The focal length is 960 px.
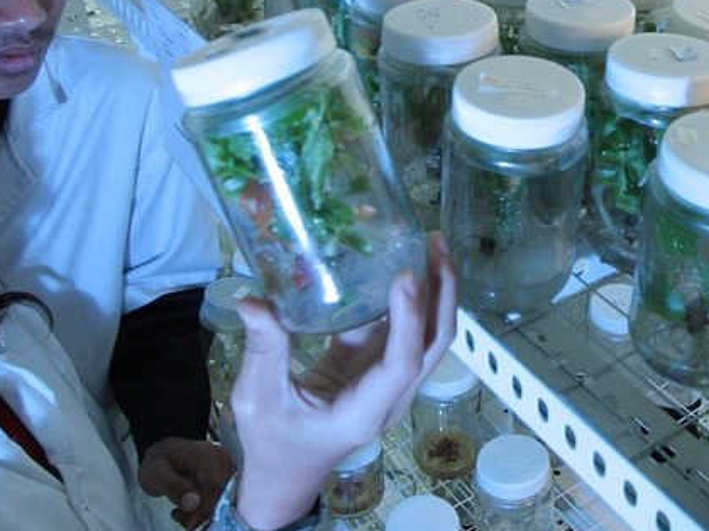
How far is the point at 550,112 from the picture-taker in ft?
2.00

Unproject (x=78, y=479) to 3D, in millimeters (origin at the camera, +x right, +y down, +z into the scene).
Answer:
(-281, 224, 1116)

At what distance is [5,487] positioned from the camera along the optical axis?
1011mm

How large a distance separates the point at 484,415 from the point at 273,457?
2.60ft

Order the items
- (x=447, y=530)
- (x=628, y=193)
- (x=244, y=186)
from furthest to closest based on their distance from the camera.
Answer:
(x=447, y=530)
(x=628, y=193)
(x=244, y=186)

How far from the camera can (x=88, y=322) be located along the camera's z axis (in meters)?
1.49

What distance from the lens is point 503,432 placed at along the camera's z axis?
1.40 meters

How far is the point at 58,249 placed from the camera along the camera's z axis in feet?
4.75

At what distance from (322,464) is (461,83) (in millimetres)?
270

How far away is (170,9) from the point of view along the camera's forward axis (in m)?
1.12

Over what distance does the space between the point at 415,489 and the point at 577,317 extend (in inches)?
28.8

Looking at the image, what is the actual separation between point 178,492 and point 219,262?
1.40 ft

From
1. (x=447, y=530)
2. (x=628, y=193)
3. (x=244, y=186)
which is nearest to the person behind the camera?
(x=244, y=186)

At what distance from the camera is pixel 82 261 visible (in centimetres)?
147

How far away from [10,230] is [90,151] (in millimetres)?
145

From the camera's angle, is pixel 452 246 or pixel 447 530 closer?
pixel 452 246

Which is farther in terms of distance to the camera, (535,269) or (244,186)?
(535,269)

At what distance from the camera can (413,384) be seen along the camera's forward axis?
60 cm

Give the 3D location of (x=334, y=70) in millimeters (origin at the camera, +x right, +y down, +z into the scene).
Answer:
(-9, -119, 582)

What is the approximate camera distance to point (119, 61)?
1433 millimetres

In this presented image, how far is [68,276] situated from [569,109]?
1.01 metres

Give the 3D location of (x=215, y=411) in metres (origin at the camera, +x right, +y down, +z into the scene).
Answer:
(-0.20, 0.22, 1.55)
